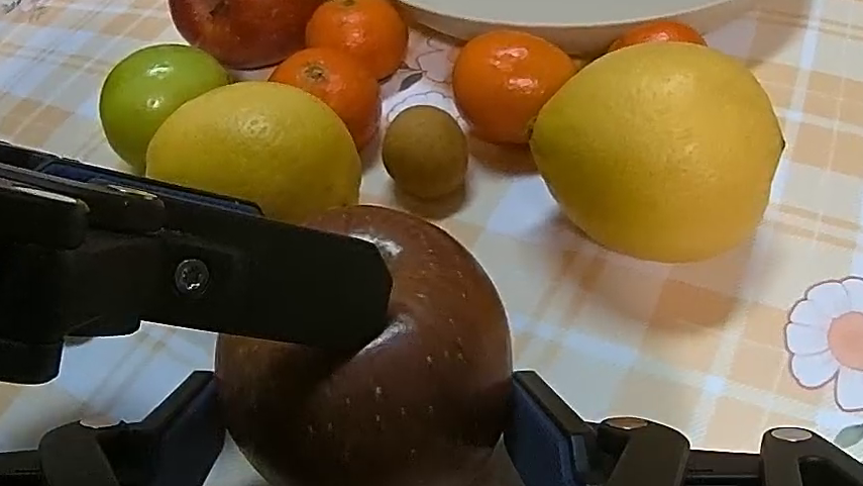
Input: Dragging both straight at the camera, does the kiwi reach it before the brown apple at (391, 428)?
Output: no
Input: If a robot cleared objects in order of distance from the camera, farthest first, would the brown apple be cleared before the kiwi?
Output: no
